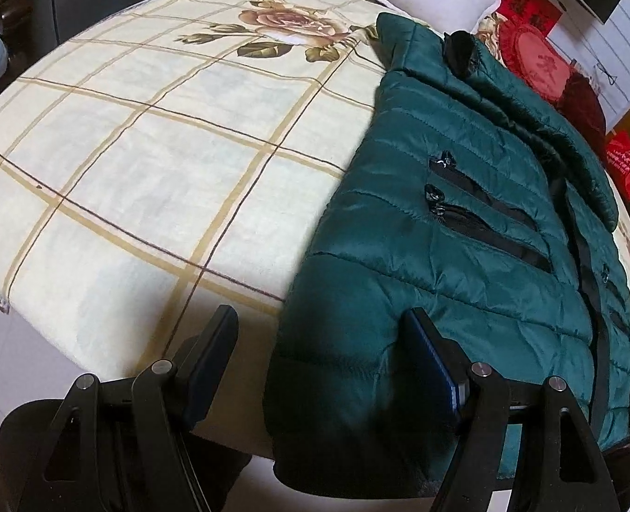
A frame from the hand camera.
Q1. Depth estimate for the dark green quilted puffer jacket at [463, 236], please. A rough figure will do.
A1. About 15 centimeters.

Q2. What depth does the camera see the cream checked floral cover at [138, 162] at? A rough figure will do.
A2. About 15 centimeters.

Q3. Would you say pixel [392, 214] or pixel [409, 299] is farther from the camera?
A3. Pixel [392, 214].

Q4. Pixel [435, 192] and pixel [198, 80]: which is further from the camera?
A4. Pixel [198, 80].

Q5. Give the 3D distance separating the dark green quilted puffer jacket at [463, 236] and the cream checked floral cover at [138, 162]. A rough figure will do.
A5. About 20 centimeters.

Q6. How far is pixel [409, 299] to pixel [198, 80]? A rough figure will do.
A6. About 23 centimeters.

Q7. More than 40 centimeters between the camera and pixel [284, 149]?
A7. No.

